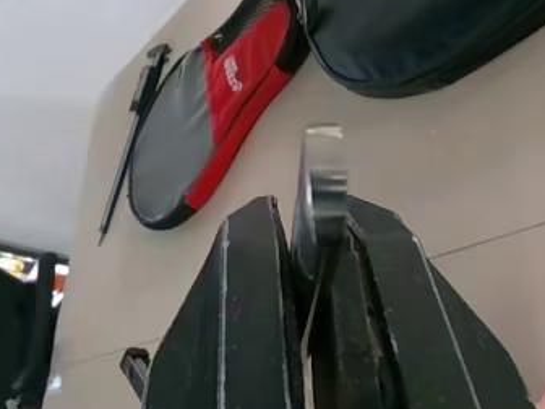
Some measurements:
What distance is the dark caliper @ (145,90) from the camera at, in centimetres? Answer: approx. 73.1 centimetres
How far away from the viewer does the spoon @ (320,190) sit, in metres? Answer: approx. 0.071 metres
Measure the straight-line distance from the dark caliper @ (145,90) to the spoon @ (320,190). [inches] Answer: approx. 27.2 inches
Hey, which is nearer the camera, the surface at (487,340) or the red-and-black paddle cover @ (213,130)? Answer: the surface at (487,340)
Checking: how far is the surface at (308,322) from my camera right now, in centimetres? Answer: approx. 7.6 centimetres
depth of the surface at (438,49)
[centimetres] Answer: approx. 33.6 centimetres
